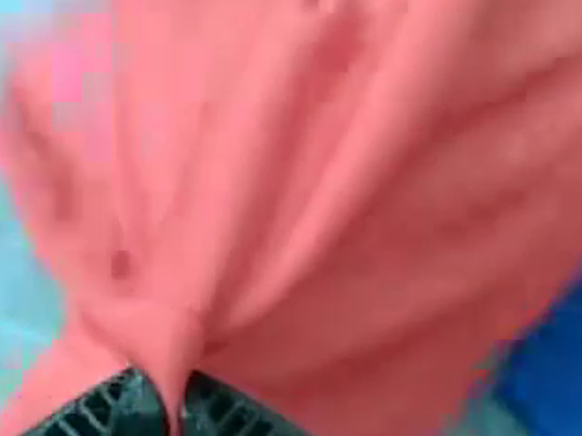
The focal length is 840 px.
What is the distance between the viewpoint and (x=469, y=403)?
0.302 metres

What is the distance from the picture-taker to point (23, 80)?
1.025 ft

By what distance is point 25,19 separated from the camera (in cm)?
33.1

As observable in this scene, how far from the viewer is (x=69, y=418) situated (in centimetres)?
11.5

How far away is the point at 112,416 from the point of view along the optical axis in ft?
0.379

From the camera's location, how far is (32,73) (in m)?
0.313

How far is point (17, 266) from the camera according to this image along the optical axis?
0.307 m
